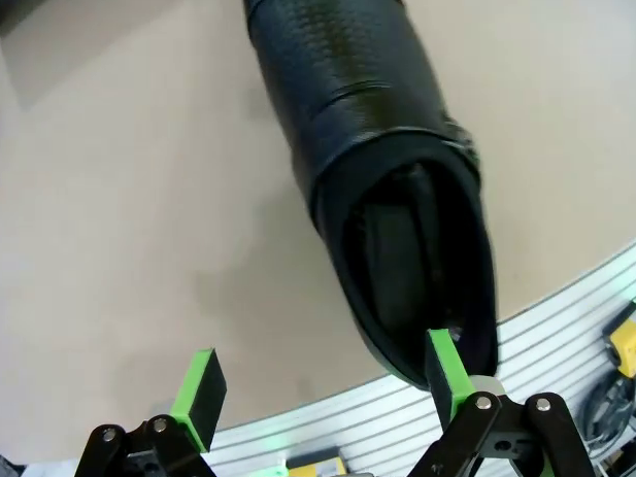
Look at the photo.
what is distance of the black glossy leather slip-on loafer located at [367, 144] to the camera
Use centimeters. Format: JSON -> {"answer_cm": 12.4}
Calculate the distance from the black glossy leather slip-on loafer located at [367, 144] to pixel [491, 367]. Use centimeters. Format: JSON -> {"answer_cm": 11.8}
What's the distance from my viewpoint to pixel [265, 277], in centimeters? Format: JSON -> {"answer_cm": 23.1}
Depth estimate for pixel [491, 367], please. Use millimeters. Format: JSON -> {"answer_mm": 157}
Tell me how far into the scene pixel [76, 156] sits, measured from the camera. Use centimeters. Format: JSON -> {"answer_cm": 20.4}
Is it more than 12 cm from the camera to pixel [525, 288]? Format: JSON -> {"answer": true}
